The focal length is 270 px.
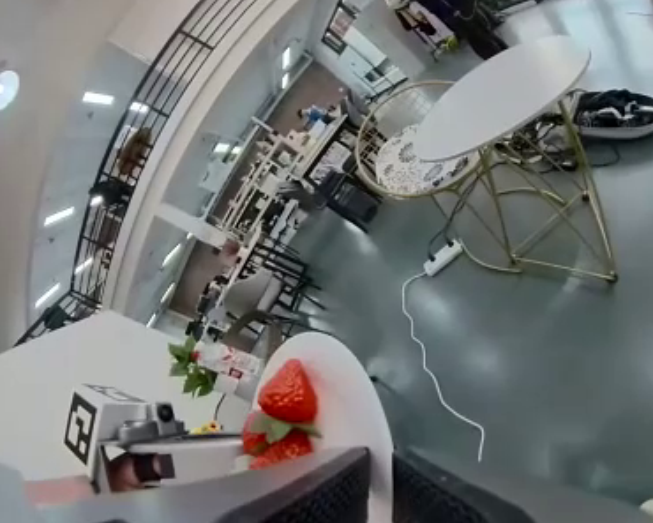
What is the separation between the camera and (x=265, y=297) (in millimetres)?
2191

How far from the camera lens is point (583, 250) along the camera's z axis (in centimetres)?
68.9

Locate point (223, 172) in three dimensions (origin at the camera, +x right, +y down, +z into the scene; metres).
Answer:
(-1.753, -1.529, 4.592)

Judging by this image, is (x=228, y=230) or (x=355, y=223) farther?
(x=228, y=230)

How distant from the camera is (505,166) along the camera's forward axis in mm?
1271

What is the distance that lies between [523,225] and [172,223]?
5103 millimetres

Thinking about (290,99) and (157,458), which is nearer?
(157,458)

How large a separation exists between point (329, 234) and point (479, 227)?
2212 millimetres

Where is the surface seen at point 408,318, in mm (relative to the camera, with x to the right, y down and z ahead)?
(425, 293, 1322)

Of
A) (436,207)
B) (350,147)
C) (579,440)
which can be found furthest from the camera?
(350,147)

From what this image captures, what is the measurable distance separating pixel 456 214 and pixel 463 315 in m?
0.667

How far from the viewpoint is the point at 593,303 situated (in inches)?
22.64

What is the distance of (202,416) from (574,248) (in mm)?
3374

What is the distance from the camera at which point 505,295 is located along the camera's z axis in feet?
2.916

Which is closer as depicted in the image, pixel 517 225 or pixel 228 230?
pixel 517 225

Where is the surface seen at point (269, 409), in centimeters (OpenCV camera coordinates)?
(-3.4, 7.8, 13.2)

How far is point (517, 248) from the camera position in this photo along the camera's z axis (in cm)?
95.1

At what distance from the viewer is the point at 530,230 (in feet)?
3.067

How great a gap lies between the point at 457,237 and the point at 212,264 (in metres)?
4.813

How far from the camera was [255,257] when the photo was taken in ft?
9.566

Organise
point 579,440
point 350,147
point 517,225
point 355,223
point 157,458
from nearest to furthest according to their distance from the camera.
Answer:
point 157,458
point 579,440
point 517,225
point 355,223
point 350,147

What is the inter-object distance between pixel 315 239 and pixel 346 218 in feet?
4.062

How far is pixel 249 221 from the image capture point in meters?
4.845
